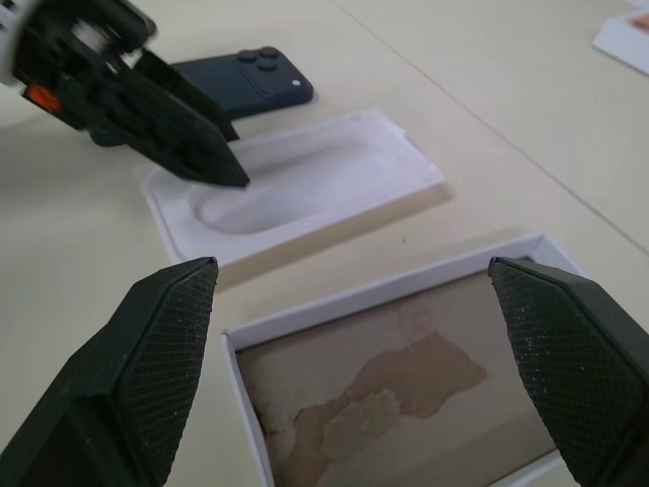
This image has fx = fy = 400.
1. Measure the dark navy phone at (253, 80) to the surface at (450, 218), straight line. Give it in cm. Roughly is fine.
19 cm
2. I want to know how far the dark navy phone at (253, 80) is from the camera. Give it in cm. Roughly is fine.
31 cm
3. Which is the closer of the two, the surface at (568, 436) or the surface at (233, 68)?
the surface at (568, 436)
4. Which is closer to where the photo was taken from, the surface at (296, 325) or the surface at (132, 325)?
the surface at (132, 325)
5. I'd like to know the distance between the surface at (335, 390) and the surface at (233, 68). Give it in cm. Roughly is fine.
26 cm
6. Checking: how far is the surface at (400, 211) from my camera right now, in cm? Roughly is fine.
24 cm
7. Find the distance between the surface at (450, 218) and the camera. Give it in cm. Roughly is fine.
24 cm
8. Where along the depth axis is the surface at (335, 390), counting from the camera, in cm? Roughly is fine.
17 cm
